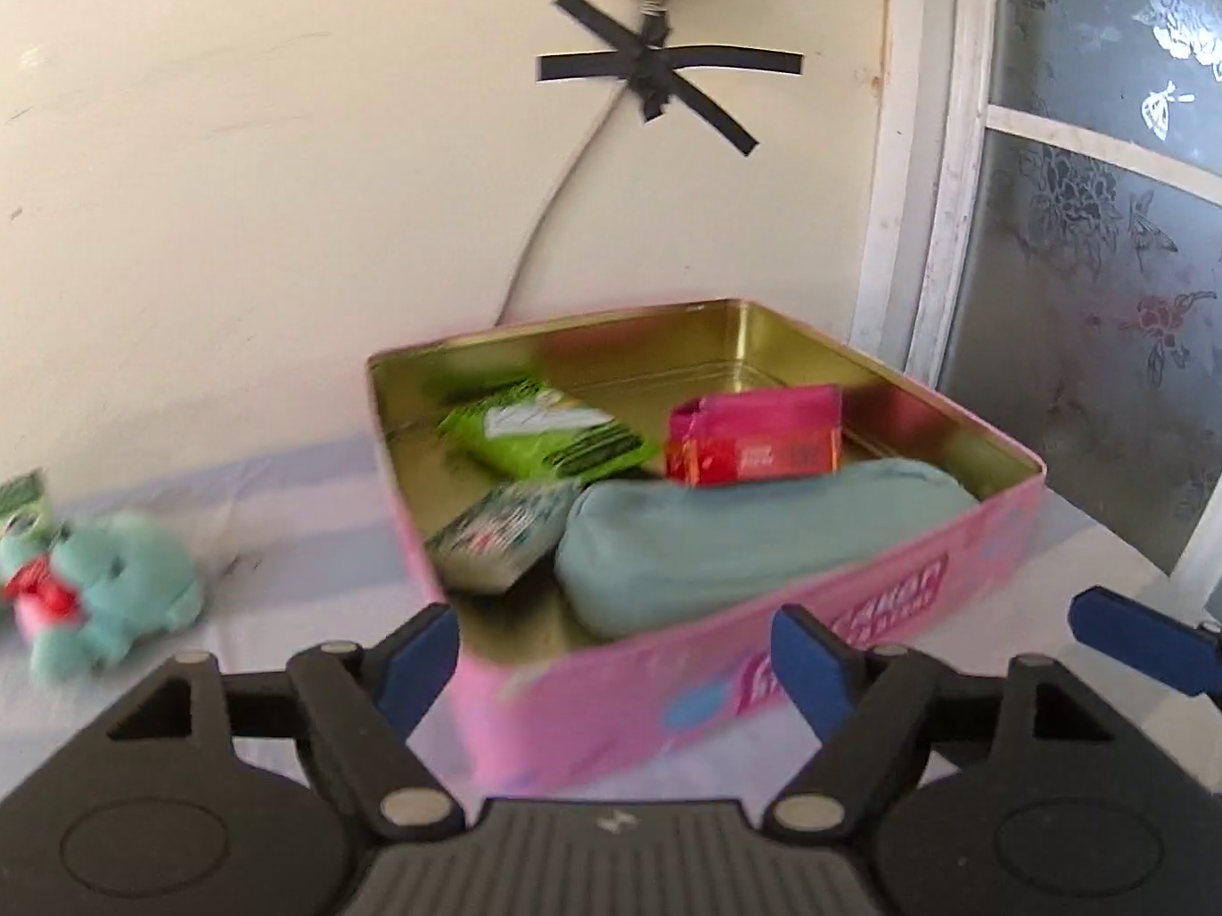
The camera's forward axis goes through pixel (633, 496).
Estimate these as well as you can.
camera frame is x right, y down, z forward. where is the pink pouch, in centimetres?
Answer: (8.7, -1.7, 34.1)
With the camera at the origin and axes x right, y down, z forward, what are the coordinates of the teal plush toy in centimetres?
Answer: (-23.8, 5.6, 23.9)
